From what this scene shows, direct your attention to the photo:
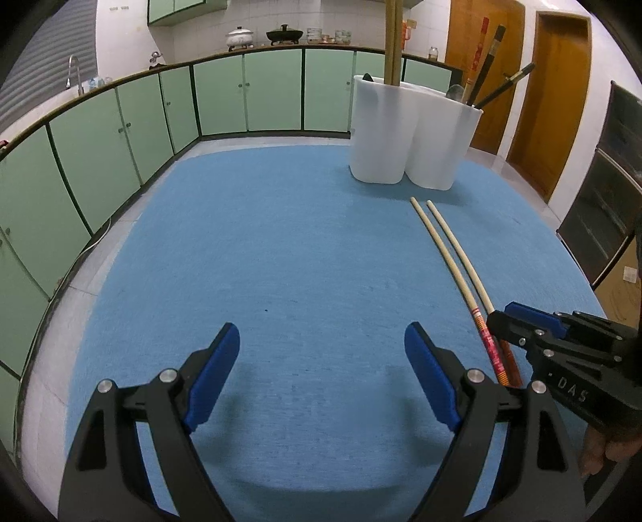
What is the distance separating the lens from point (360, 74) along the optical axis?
138.2 cm

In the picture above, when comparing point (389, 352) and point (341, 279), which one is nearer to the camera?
point (389, 352)

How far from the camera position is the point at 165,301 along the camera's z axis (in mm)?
156

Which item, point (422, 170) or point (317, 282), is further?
point (422, 170)

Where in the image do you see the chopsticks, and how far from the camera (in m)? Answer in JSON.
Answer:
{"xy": [449, 257], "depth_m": 0.193}

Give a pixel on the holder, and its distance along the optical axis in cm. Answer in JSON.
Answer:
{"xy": [409, 133], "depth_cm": 23.1}

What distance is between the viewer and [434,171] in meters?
0.266

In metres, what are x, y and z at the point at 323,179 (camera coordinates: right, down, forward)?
(0.002, -0.099, 0.280)

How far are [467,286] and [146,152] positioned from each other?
1748 millimetres

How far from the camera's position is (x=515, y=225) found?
0.821ft

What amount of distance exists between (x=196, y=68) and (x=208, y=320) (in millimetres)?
2199

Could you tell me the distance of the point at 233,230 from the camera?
0.696 feet

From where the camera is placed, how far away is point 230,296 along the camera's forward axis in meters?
0.164

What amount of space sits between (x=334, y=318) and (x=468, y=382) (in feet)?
0.329

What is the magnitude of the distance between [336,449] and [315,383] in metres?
0.040

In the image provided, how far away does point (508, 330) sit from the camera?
0.402 ft

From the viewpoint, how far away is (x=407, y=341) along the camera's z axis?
0.113 meters

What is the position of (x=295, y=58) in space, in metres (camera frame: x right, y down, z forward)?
(-0.190, -1.479, 1.317)

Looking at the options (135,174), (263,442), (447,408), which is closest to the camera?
(447,408)
